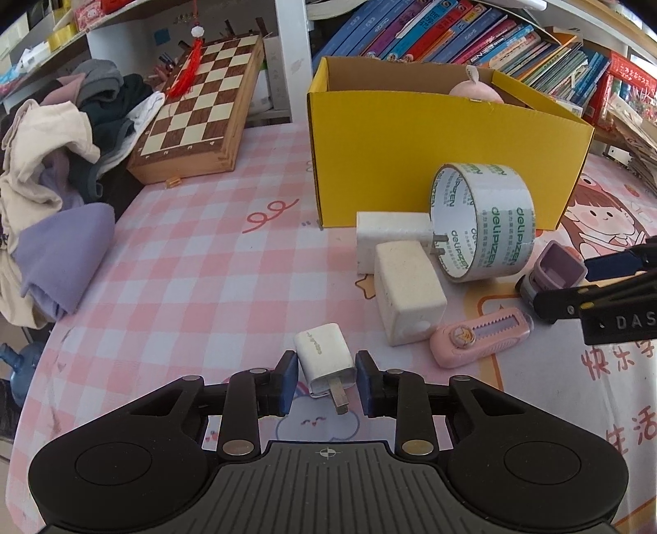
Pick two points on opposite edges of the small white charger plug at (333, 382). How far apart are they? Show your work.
Real span ≈ 4.5 cm
Opposite edges: (315, 327), (344, 413)
Apparent span = sqrt((344 - 315)^2 + (413 - 327)^2) = 91 px
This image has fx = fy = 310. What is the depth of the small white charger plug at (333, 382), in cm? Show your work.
Depth = focal length * real span / apparent span = 310 * 4.5 / 91 = 15.3 cm
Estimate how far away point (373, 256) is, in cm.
20.6
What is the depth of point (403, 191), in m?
0.23
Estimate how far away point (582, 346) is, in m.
0.17
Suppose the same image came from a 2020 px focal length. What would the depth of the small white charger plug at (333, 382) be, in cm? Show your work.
Depth = focal length * real span / apparent span = 2020 * 4.5 / 91 = 99.9 cm
